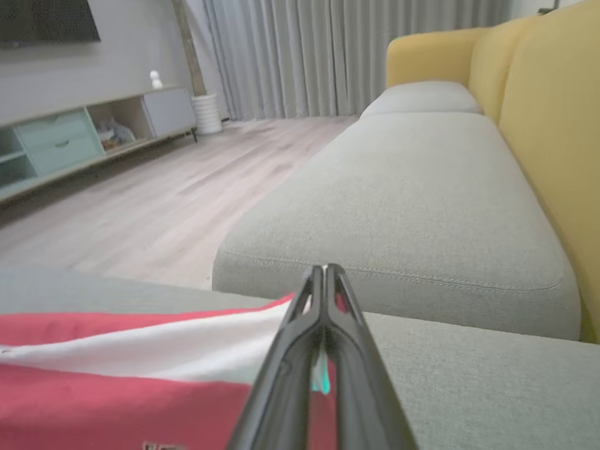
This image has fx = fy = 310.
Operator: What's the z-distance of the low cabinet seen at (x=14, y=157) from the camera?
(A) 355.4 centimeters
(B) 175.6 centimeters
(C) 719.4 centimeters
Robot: B
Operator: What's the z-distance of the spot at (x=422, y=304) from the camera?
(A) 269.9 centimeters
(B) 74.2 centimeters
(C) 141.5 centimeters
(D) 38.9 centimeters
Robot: D
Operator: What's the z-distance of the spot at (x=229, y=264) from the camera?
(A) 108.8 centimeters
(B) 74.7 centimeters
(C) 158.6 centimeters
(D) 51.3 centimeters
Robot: D
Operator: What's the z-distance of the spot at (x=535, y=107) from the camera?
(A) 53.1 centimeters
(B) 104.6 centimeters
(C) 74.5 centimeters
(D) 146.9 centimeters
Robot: C
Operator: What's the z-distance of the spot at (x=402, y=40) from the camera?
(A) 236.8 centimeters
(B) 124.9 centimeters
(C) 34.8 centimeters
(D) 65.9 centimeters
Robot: A
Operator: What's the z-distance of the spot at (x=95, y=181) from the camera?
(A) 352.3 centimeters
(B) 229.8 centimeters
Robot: B
